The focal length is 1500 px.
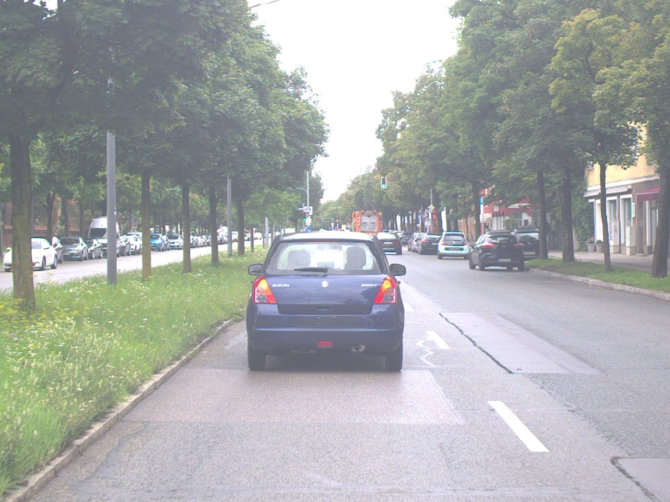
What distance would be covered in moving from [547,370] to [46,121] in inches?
371

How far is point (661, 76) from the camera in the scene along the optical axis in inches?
1281

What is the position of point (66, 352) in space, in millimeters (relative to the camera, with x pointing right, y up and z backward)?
(-2325, -872, -13060)

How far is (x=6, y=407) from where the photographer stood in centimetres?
882

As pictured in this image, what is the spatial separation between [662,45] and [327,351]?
2577cm

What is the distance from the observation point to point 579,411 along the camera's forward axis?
41.7 ft

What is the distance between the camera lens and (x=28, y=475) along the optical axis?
8.21 m

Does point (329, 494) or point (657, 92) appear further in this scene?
point (657, 92)

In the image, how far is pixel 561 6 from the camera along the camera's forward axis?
154 ft

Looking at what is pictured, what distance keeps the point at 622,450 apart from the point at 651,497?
1.87 meters

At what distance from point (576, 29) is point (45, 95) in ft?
91.3

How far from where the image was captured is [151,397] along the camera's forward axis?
1281 cm

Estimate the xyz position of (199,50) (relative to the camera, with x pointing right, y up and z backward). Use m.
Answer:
(-1.69, 2.49, -18.82)

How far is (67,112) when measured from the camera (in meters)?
22.6

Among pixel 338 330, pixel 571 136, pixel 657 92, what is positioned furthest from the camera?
pixel 571 136

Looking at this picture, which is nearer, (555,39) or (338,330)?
(338,330)

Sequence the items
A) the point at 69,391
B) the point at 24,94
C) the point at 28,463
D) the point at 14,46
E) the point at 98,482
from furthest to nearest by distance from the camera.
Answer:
the point at 24,94 > the point at 14,46 > the point at 69,391 > the point at 98,482 > the point at 28,463

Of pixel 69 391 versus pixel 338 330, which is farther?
pixel 338 330

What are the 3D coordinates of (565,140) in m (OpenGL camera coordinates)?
(7.11, 3.41, -46.29)

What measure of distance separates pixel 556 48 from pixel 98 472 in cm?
3856

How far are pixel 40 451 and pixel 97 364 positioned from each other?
2.74 metres

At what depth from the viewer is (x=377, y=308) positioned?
15.1 meters

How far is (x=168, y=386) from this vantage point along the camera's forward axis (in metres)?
14.0
